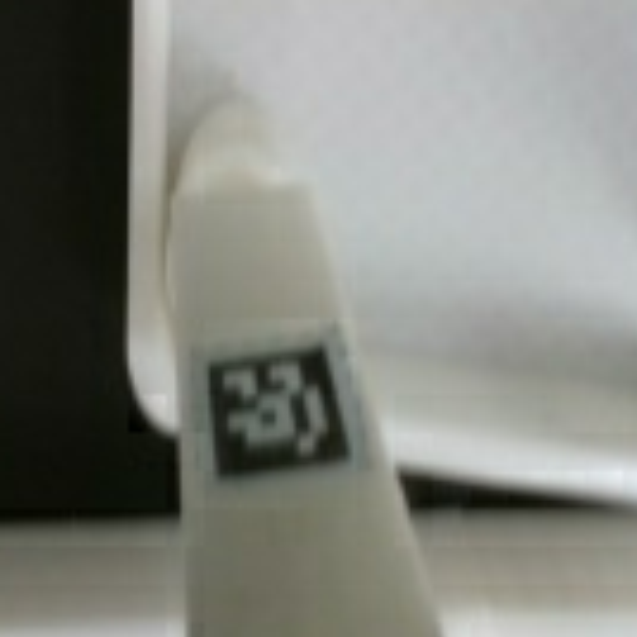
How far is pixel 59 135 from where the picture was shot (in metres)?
0.201

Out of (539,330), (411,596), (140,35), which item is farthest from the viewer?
(539,330)

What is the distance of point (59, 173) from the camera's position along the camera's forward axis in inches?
7.99

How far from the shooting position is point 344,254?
0.707ft

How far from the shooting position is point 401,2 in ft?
0.666

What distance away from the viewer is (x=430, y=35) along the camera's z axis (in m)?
0.206

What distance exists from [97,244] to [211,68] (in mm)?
43

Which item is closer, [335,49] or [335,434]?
[335,434]

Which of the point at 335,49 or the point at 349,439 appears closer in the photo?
the point at 349,439

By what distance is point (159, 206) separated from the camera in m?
0.197

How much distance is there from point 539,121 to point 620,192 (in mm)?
27

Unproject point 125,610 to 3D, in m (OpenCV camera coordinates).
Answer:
(-0.054, 0.046, 0.206)

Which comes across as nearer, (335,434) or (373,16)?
(335,434)

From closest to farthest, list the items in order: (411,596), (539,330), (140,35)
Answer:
1. (411,596)
2. (140,35)
3. (539,330)

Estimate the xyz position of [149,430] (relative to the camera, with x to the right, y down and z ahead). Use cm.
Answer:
(-5.1, 1.9, 22.2)

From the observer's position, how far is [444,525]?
234 mm

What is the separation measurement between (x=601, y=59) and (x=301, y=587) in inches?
5.91

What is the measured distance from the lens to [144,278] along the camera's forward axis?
0.642ft

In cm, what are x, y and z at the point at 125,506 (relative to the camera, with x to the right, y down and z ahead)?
(-5.9, 3.2, 22.5)

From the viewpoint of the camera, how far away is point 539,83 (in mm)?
212

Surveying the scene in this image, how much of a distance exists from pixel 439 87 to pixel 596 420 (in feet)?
0.224

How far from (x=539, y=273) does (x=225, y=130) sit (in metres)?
0.094

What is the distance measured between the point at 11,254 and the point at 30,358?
0.018m
